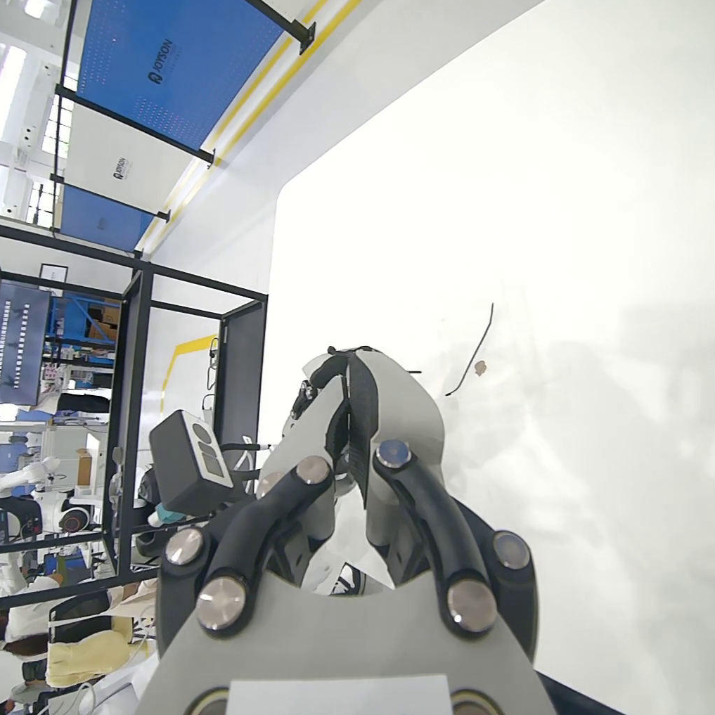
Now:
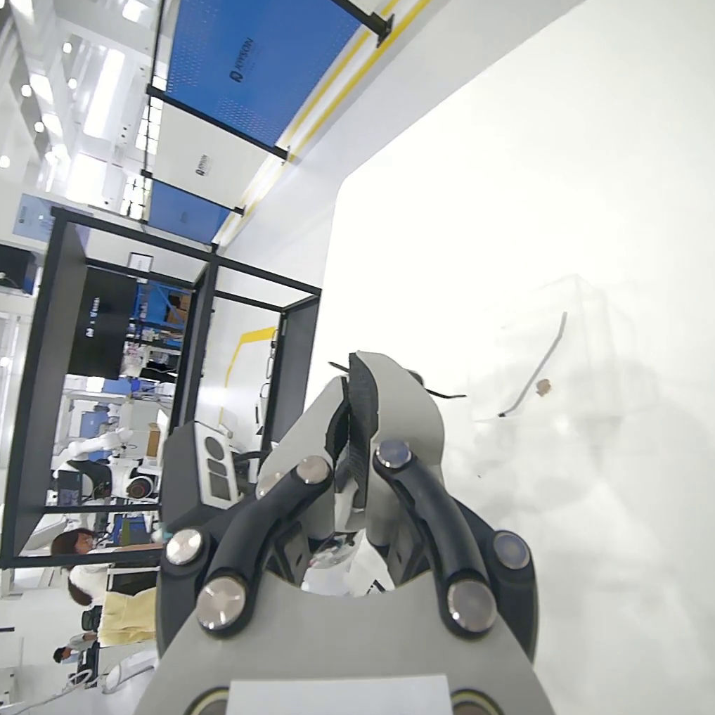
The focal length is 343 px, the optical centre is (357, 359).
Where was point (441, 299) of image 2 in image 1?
[386, 298]
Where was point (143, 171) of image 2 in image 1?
[53, 175]
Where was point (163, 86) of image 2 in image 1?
[74, 87]
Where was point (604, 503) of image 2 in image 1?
[536, 457]
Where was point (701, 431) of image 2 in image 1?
[603, 389]
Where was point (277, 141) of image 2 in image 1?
[202, 144]
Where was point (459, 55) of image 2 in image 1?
[383, 65]
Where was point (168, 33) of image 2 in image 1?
[80, 33]
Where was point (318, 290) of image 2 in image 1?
[261, 295]
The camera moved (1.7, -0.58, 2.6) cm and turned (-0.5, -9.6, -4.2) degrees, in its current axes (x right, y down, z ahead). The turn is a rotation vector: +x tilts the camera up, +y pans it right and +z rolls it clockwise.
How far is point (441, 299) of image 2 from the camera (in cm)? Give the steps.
Match in image 1: (386, 298)
Lens distortion: small
Without the rotation = (386, 298) rotated by (0.5, 9.6, 4.2) degrees = (450, 298)
Parallax in x = 450 − 441 = 9 px, too small to triangulate
Depth ≈ 38.3 cm
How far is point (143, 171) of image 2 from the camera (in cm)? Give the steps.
Match in image 1: (53, 175)
Lens distortion: too large to triangulate
Depth ≈ 372.3 cm
